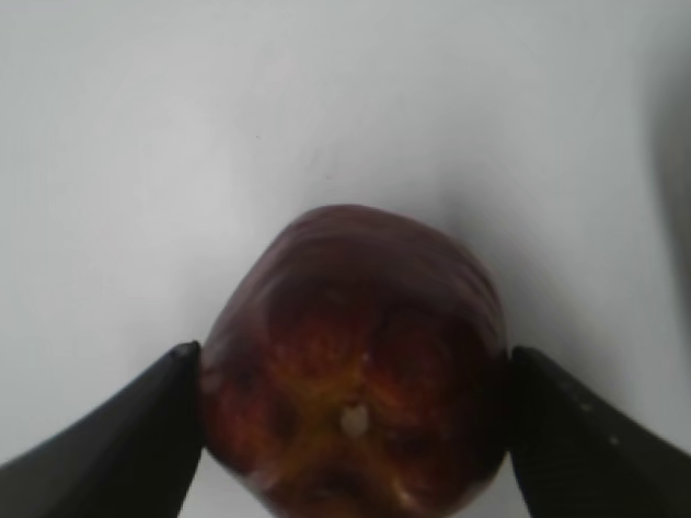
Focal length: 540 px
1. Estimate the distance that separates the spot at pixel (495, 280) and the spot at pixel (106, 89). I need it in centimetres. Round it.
roughly 15 centimetres
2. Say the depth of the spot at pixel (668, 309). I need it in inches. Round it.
I'd estimate 8 inches.
